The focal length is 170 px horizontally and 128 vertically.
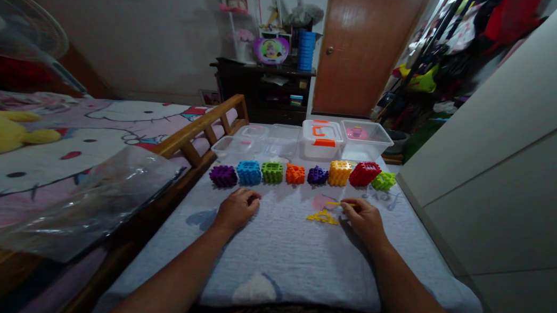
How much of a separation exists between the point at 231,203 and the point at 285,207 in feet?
0.44

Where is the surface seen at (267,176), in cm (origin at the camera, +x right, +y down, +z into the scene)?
(-2.7, 7.5, 47.5)

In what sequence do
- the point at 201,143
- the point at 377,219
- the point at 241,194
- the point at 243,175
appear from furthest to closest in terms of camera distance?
1. the point at 201,143
2. the point at 243,175
3. the point at 241,194
4. the point at 377,219

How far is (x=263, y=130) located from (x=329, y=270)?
57.5cm

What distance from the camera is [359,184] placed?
45.8cm

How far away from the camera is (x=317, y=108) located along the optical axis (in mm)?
2449

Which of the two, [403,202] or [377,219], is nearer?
[377,219]

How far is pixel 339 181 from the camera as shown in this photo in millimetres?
462

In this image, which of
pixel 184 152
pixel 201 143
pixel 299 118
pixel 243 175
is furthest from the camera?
pixel 299 118

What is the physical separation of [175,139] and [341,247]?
60.8 cm

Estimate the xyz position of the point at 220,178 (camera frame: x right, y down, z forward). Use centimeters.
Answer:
(-14.3, 7.4, 45.4)

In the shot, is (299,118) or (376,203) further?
(299,118)

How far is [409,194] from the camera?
97.6 cm

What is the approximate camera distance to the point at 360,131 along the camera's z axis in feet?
4.40

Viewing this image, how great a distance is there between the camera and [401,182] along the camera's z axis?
1.09m

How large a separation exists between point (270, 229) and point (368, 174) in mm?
309

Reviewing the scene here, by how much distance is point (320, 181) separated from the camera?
482 mm

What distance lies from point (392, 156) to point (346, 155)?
1.00 metres

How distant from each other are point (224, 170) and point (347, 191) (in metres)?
0.35

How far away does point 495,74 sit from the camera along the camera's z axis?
0.56m

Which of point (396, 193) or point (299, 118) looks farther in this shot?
point (299, 118)

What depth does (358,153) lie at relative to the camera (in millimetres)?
574

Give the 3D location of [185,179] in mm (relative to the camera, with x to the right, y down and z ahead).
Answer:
(-317, 109, 641)
